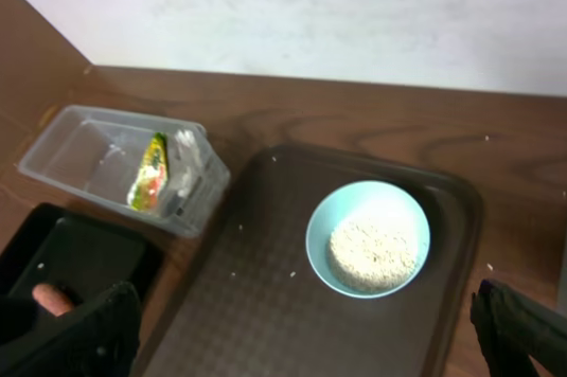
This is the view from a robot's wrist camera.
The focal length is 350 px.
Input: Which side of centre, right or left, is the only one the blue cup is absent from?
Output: left
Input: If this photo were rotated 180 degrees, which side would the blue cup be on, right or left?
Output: left
